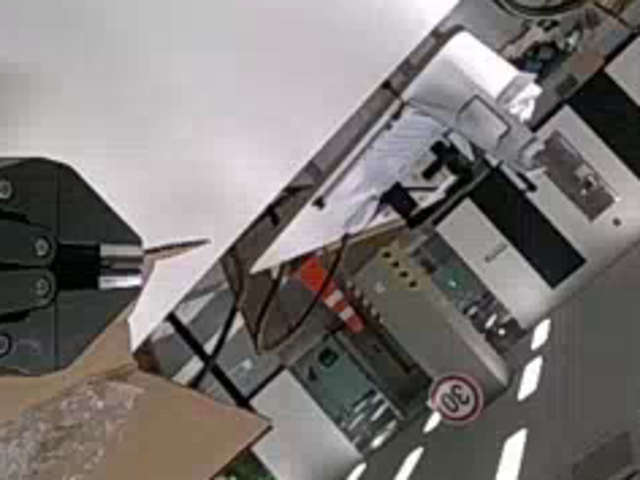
Is the surface at (619, 193) less than 19 m away from where the picture was taken?
Answer:
yes
Is the surface at (348, 432) less than 8.1 m away from where the picture was taken?
Answer:
no
Is the surface at (576, 107) less than 12 m away from where the picture was taken?
Answer:
yes
Is the surface at (427, 462) less than 6.1 m away from where the picture was taken?
Answer:
no
